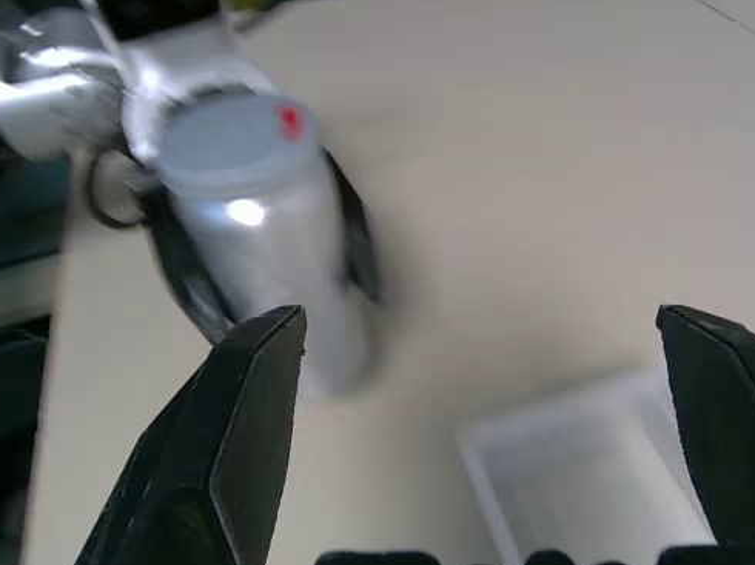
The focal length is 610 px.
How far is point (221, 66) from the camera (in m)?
0.251
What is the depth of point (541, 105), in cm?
48.9
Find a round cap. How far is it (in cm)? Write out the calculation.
Location: (230, 145)
Endpoints: (159, 146), (318, 146)
Span in pixels = 318 - 159 = 159 px
Actual span ~ 4.9 cm
Distance = focal length * actual span / span in pixels = 610 * 4.9 / 159 = 18.8 cm
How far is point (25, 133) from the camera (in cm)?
26.9
